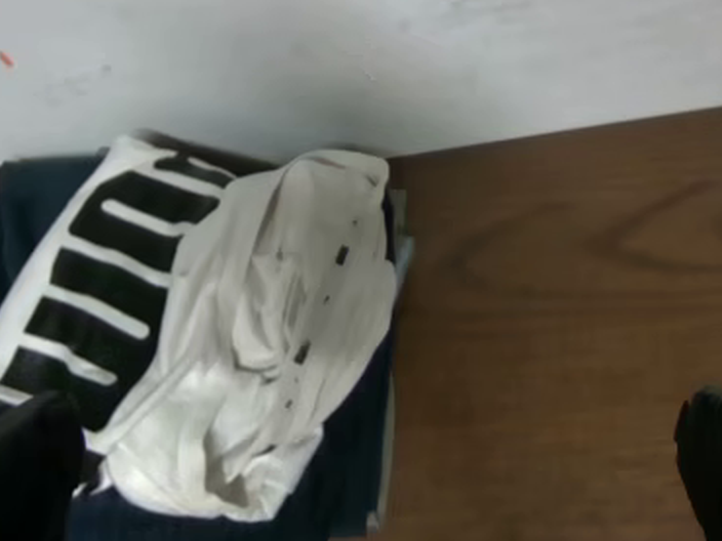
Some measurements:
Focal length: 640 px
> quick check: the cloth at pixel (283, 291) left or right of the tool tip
For the cloth at pixel (283, 291), it's left.
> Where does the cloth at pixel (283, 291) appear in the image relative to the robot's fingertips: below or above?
In the image, the cloth at pixel (283, 291) is above the robot's fingertips.
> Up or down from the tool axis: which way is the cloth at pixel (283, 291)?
Move the gripper down.
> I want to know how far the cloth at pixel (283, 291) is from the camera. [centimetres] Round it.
Roughly 34 centimeters.
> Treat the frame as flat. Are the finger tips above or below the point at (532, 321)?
The finger tips appear below the point at (532, 321) in the frame.
